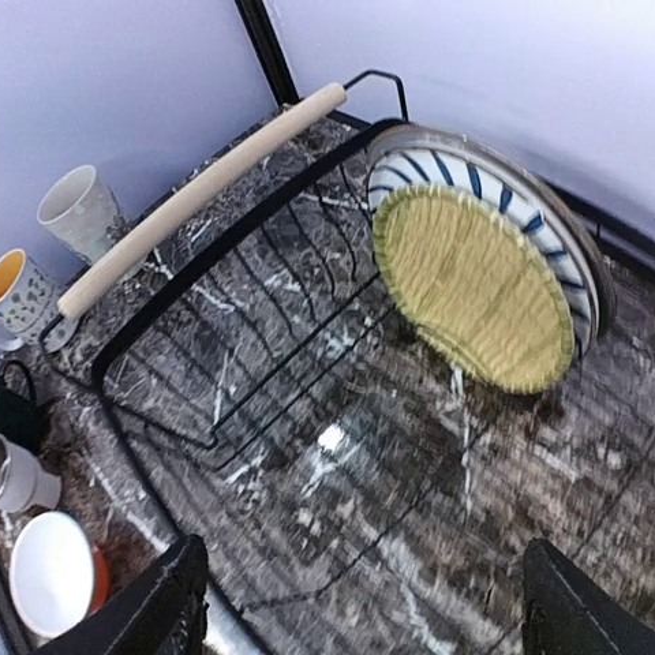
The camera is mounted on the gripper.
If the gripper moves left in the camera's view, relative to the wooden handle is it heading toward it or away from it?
toward it
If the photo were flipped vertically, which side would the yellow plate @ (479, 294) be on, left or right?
right
